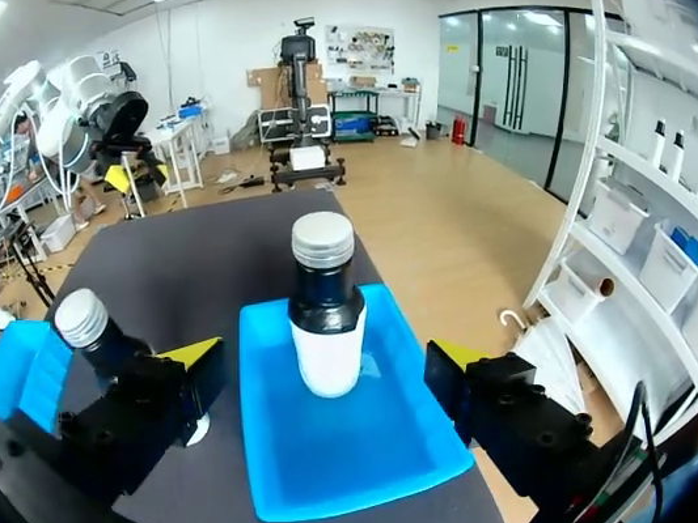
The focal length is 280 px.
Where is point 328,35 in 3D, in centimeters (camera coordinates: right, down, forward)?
(-27.4, -331.8, 307.0)

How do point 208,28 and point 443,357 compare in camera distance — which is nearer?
point 443,357

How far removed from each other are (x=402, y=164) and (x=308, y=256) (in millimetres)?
3055

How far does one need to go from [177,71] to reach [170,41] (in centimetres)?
53.8

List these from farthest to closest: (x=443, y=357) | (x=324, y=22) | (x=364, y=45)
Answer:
(x=364, y=45), (x=324, y=22), (x=443, y=357)

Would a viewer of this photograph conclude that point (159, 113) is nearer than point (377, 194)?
No

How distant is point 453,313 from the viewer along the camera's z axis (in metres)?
1.368

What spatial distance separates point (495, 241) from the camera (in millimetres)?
1844

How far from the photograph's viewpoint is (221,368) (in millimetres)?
103

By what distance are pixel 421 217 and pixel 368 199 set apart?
488mm

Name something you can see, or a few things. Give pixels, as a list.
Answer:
- loose bottle [98,334]

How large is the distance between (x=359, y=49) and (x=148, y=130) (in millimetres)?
3493

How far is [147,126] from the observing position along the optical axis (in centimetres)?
301.5

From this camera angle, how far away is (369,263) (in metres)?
0.464

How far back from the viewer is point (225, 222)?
0.557 meters

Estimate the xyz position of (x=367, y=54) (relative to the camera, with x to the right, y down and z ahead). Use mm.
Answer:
(317, -3178, 3380)

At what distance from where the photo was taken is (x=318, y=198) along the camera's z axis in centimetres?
64.8

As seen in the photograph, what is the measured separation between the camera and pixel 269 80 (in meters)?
3.088
